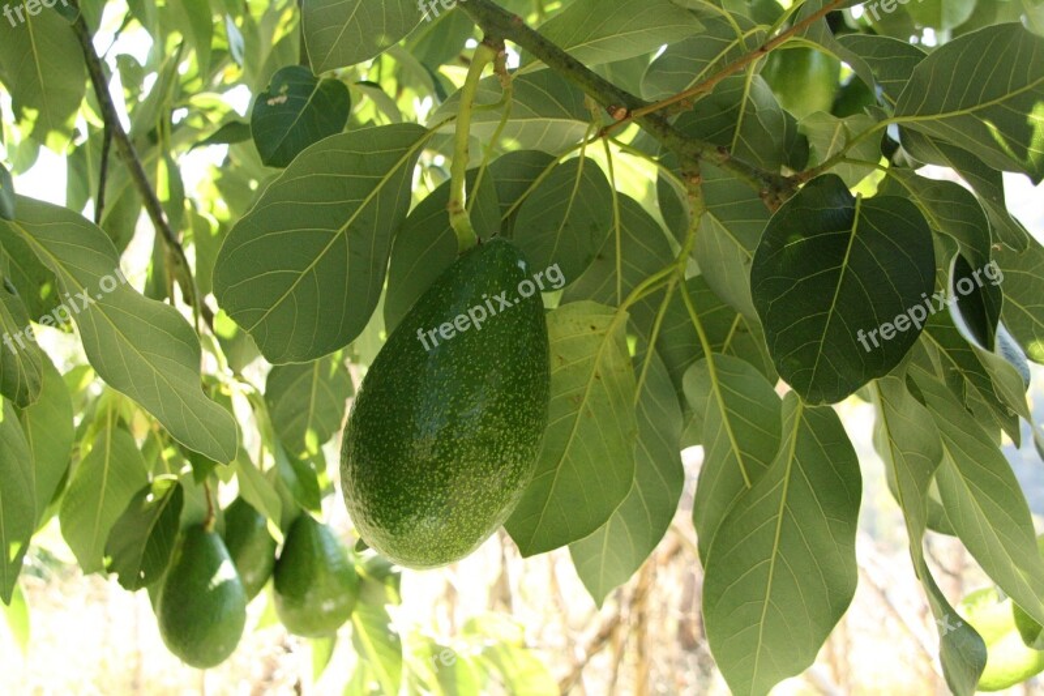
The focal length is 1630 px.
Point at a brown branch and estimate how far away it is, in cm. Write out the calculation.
Pixel: (140, 174)
Opposite edges: (75, 22), (210, 328)
Size in the image = √((210 - 75)² + (328 - 22)²) = 334 px
Real size ≈ 18.8 cm
Distance = focal length · real size / size in the image = 1630 · 18.8 / 334 = 91.7 cm
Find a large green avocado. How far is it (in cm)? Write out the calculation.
Pixel: (450, 414)
Opposite edges: (398, 563), (508, 242)
Size in the image = √((508 - 398)² + (563 - 242)²) = 339 px
Real size ≈ 13.6 cm
Distance = focal length · real size / size in the image = 1630 · 13.6 / 339 = 65.4 cm
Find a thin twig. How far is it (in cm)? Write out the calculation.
Pixel: (102, 175)
Opposite edges: (98, 225), (107, 123)
Size in the image = √((107 - 98)² + (225 - 123)²) = 102 px
Real size ≈ 5.9 cm
Distance = focal length · real size / size in the image = 1630 · 5.9 / 102 = 94.3 cm
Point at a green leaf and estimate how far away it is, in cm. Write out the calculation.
Pixel: (911, 494)
Opposite edges: (888, 376), (966, 695)
Size in the image = √((966 - 888)² + (695 - 376)²) = 328 px
Real size ≈ 14.0 cm
Distance = focal length · real size / size in the image = 1630 · 14.0 / 328 = 69.6 cm
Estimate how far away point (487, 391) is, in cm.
64.7
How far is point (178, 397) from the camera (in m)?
0.73
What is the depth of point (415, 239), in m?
0.74
